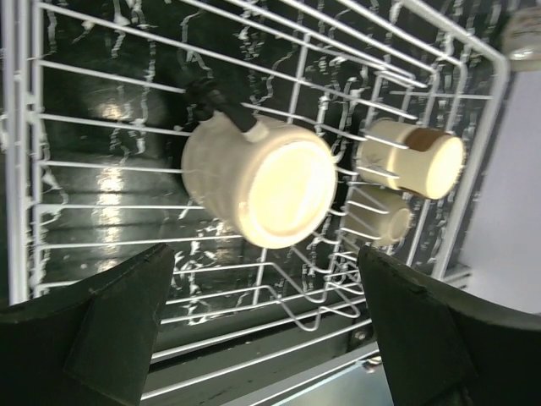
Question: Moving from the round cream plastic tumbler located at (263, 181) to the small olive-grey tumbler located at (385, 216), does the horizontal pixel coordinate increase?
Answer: yes

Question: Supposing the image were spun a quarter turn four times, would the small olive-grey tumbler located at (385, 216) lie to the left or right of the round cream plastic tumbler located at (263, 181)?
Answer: right

